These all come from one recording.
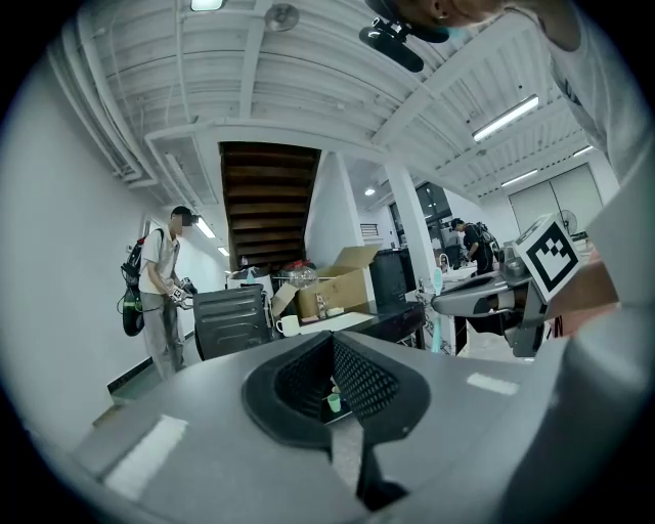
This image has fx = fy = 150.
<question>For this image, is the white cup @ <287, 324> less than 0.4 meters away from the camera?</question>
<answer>no</answer>
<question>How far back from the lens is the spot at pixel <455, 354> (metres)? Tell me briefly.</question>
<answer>1.01 meters, roughly.</answer>
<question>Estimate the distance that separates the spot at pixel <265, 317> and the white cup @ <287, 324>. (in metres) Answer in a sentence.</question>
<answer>I'd say 0.42 meters.</answer>
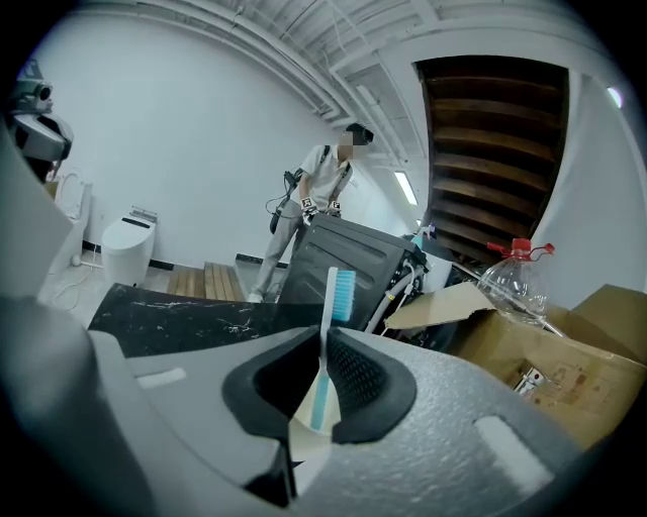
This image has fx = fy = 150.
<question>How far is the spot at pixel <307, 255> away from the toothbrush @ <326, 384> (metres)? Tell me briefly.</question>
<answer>Close to 0.65 meters.</answer>
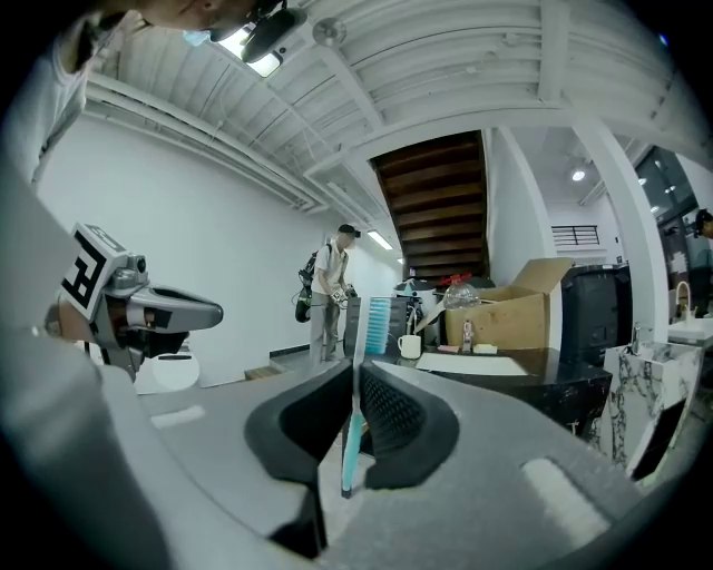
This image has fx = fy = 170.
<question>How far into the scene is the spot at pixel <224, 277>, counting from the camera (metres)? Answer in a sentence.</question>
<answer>It's roughly 1.57 meters from the lens.</answer>
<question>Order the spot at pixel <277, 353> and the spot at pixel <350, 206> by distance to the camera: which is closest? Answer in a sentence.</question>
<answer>It looks like the spot at pixel <277, 353> is nearer.</answer>
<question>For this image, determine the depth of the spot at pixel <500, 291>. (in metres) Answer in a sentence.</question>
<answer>The depth is 1.05 meters.</answer>
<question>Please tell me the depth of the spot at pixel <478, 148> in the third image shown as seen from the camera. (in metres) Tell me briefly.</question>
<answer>Close to 1.22 meters.</answer>
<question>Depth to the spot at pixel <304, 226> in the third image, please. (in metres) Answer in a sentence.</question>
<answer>The spot at pixel <304, 226> in the third image sits about 2.50 meters away.</answer>
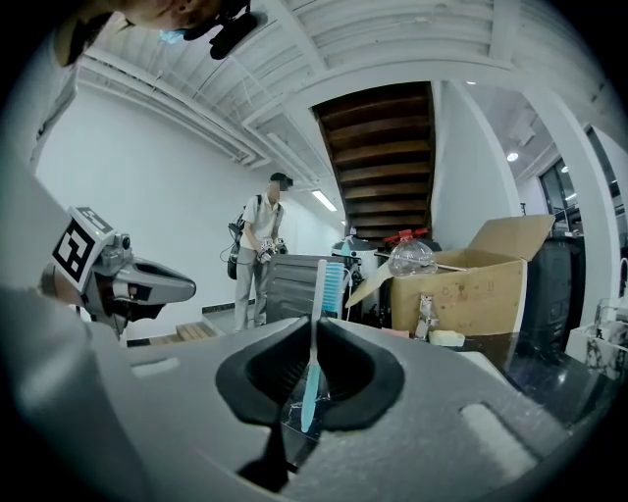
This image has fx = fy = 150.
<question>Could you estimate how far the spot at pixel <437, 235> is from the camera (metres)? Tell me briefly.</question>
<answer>Maybe 1.70 meters.</answer>
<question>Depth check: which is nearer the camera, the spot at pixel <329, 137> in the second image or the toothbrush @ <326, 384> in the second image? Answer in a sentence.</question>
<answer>It's the toothbrush @ <326, 384> in the second image.</answer>
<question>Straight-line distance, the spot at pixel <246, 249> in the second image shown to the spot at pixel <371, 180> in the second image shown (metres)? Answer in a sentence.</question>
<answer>It comes to 2.35 meters.</answer>
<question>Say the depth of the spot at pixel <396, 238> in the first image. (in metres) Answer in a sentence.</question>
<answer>I'd estimate 6.31 meters.</answer>
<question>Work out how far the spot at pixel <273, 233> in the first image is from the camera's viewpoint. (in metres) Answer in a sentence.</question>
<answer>It's about 2.46 meters away.</answer>
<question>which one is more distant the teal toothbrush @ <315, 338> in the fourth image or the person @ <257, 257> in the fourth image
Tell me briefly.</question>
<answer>The person, I'd say.</answer>
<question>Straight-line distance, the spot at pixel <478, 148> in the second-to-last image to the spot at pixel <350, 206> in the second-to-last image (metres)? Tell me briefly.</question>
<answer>Just about 1.83 meters.</answer>
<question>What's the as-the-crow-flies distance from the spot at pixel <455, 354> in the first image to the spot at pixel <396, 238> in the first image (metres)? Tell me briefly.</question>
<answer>Around 5.82 meters, point to point.</answer>
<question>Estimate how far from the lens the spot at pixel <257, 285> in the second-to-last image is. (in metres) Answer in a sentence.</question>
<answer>It's roughly 1.88 meters from the lens.</answer>
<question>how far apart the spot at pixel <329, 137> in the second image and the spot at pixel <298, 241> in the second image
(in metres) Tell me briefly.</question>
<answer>~1.61 meters</answer>
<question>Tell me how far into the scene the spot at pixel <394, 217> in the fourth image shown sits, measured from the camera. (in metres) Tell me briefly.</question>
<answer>Depth: 2.01 meters.</answer>
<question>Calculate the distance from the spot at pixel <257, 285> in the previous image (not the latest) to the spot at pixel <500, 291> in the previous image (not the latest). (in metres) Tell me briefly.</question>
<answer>~2.44 meters</answer>
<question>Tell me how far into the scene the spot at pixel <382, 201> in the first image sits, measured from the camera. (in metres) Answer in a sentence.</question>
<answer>I'd say 5.97 meters.</answer>
